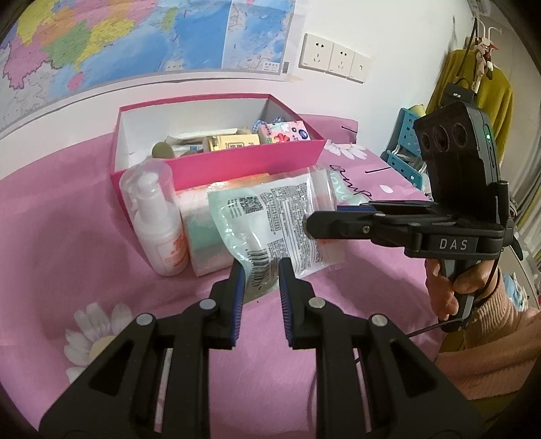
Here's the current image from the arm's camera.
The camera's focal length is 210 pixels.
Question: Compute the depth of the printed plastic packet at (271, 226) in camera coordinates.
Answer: 0.117 metres

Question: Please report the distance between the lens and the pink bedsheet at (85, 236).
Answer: 0.197 metres

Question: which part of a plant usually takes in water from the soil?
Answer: the roots

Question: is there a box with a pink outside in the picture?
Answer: yes, there's an open box with pink sides and a white inside.

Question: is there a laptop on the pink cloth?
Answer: no, i don't see a laptop there.

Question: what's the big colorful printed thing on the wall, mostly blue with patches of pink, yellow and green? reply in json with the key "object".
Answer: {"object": "map"}

